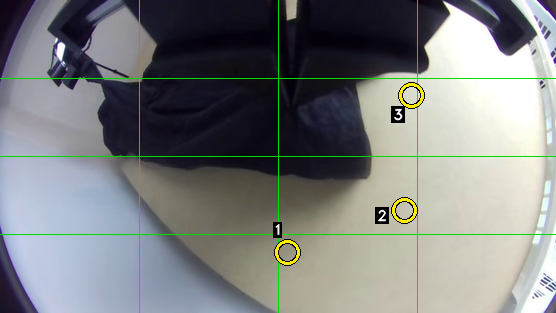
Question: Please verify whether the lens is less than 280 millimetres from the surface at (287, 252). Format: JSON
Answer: {"estimate": true}

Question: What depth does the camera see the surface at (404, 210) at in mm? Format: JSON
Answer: {"estimate_mm": 160}

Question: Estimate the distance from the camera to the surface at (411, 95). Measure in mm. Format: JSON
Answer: {"estimate_mm": 171}

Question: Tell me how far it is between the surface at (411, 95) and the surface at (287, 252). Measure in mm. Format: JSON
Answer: {"estimate_mm": 213}

